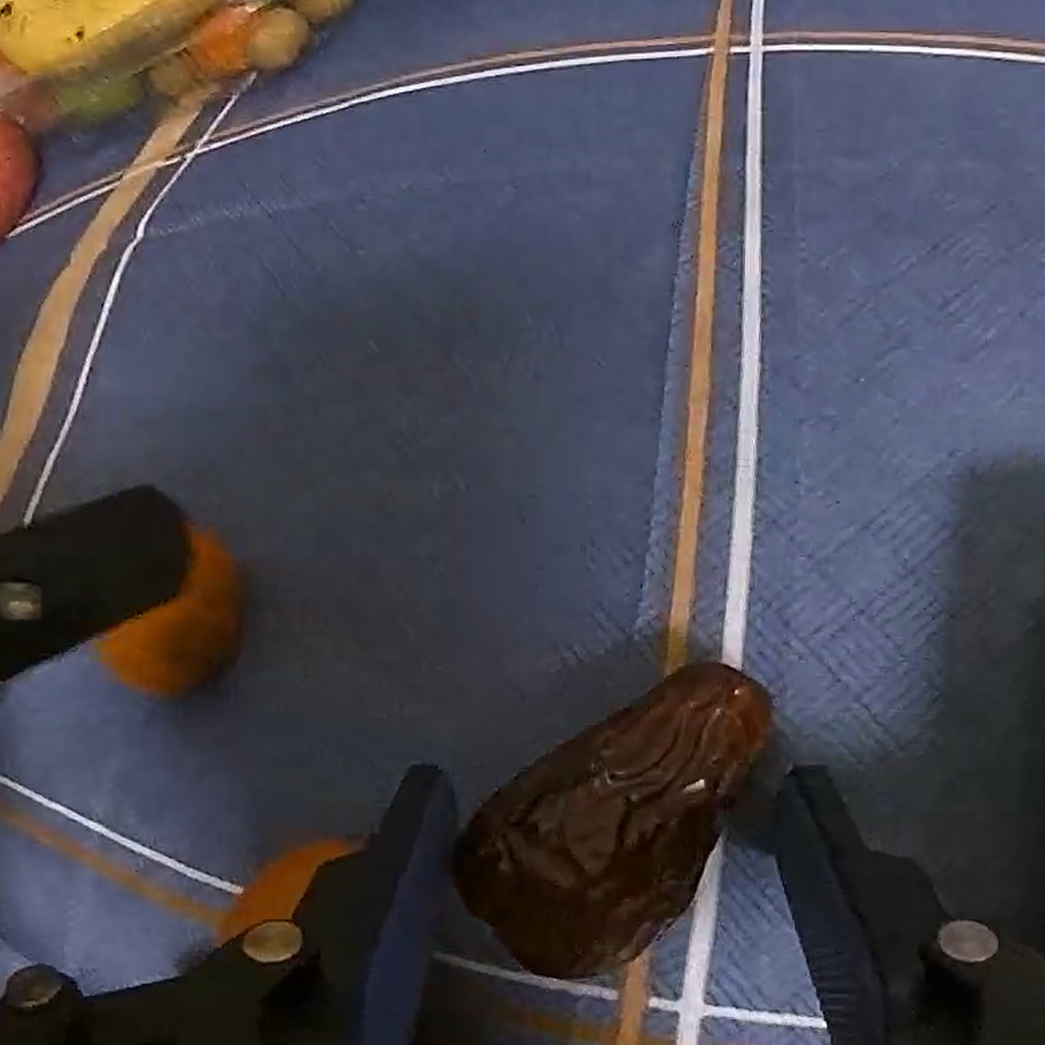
Length of the big wrinkled brown date located at (586, 855) (longest side)?
=> 5.5 cm
What would you say the width of the big wrinkled brown date located at (586, 855) is?
=> 2.9 cm
Give me the depth of the big wrinkled brown date located at (586, 855).
=> 10.9 cm
